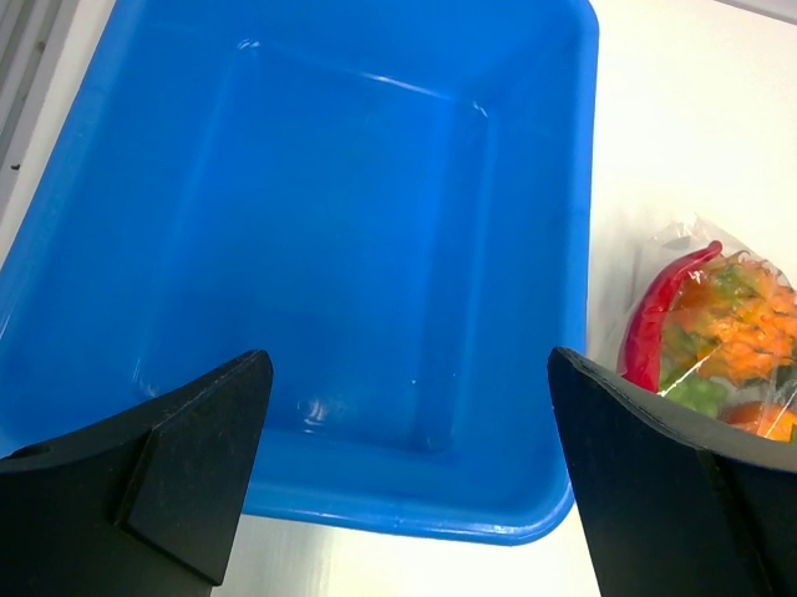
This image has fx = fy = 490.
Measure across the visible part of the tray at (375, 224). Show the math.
True size ≈ 30.8 cm
Opposite edges: (11, 250), (587, 274)
Size in pixels = sqrt((587 - 11)^2 + (274 - 250)^2) = 576 px
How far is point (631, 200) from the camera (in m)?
0.475
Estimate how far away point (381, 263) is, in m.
0.401
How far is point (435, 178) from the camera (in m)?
0.432
